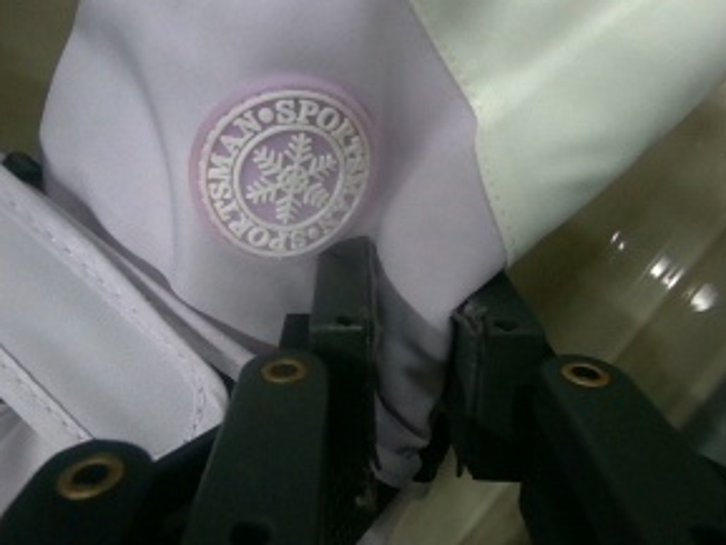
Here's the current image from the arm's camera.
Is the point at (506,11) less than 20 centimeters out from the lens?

yes

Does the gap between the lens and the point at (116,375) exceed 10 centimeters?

no

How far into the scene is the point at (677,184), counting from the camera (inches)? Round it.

roughly 6 inches

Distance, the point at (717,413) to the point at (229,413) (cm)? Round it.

roughly 13 centimeters

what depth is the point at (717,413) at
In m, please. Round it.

roughly 0.14 meters

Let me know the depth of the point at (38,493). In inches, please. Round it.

roughly 2 inches

